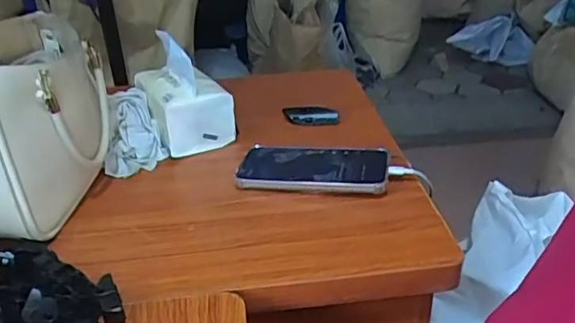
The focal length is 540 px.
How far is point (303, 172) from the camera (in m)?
0.61
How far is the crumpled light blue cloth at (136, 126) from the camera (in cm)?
67.5
